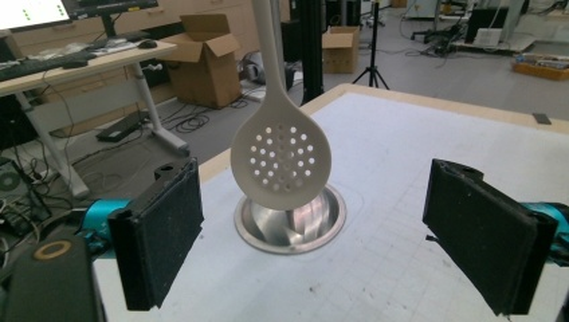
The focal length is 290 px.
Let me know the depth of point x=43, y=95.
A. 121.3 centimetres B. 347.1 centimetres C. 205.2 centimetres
C.

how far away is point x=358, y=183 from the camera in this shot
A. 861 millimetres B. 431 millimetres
B.

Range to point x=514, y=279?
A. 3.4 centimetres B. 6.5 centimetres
B.

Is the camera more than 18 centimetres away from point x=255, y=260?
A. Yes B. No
A.

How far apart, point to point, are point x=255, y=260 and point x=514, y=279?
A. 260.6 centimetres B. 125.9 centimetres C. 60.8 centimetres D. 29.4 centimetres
D.

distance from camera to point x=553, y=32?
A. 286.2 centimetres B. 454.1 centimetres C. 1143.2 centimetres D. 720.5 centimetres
A.

